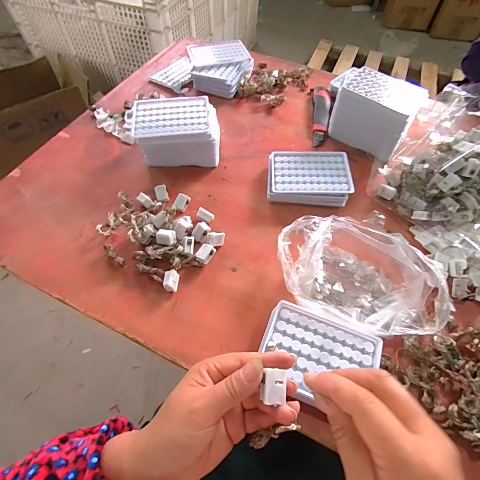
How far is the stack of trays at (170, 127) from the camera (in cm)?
54.5
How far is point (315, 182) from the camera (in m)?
0.505
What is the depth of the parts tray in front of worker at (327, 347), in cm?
36.4
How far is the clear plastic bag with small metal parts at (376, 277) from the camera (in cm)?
41.3
